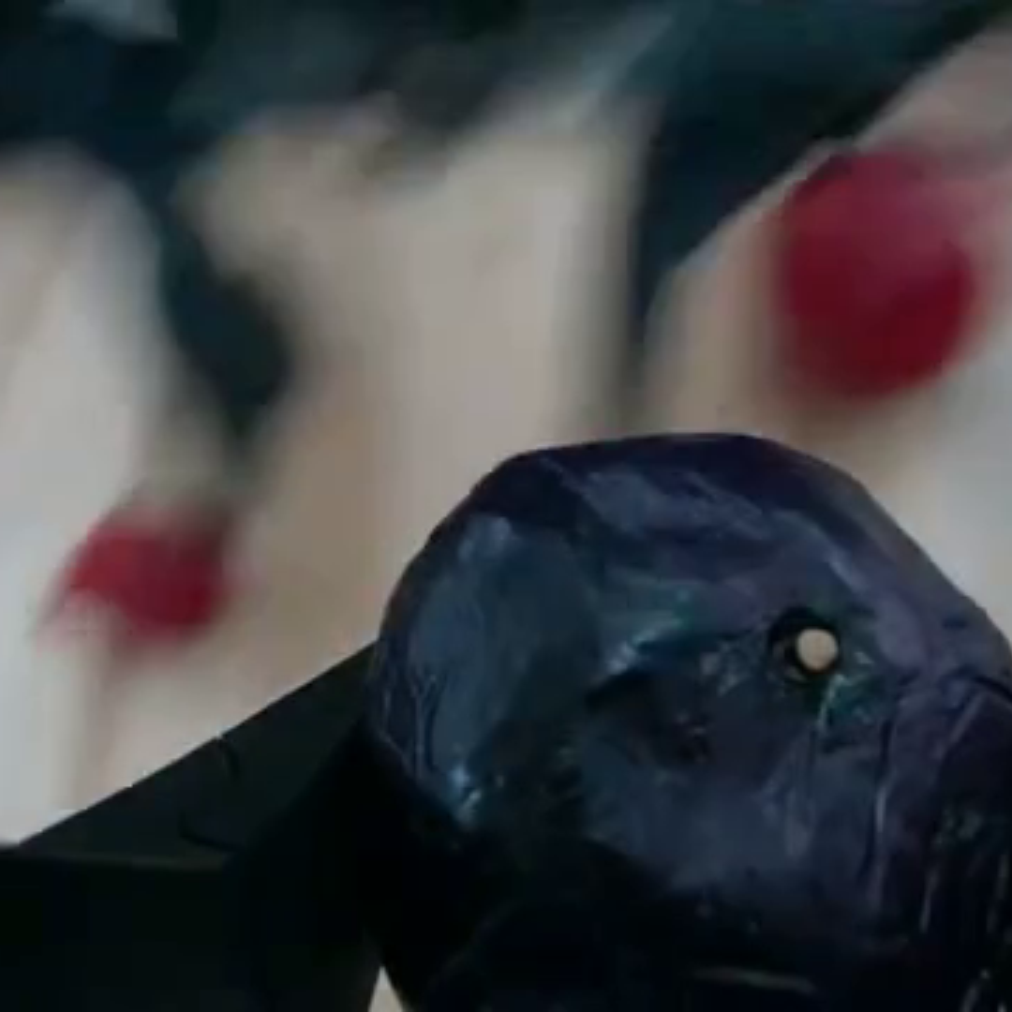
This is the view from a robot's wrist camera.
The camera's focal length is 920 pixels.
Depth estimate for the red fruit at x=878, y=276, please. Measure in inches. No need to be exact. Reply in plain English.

The depth of the red fruit at x=878, y=276 is 11 in.

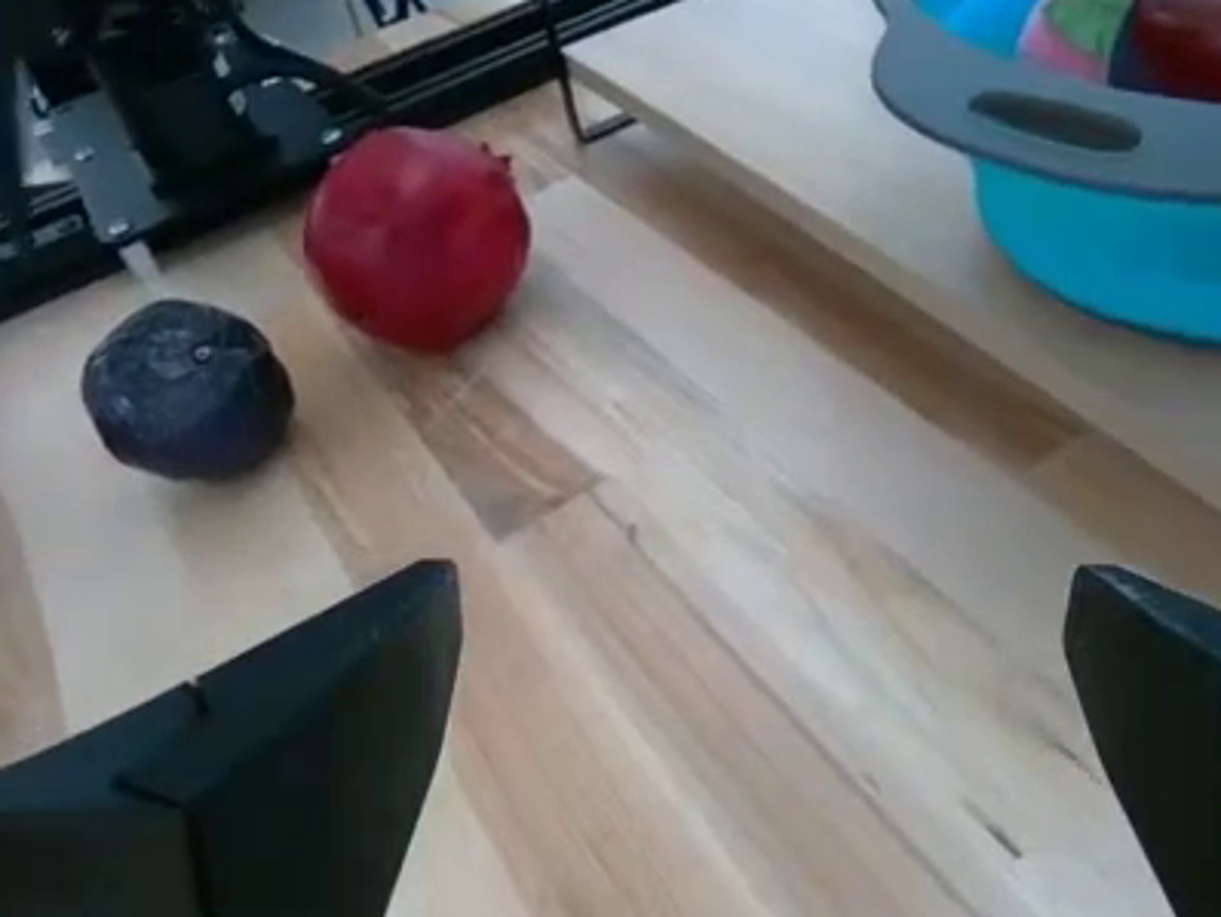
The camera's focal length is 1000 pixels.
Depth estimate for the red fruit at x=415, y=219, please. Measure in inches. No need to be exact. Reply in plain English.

The depth of the red fruit at x=415, y=219 is 14 in.

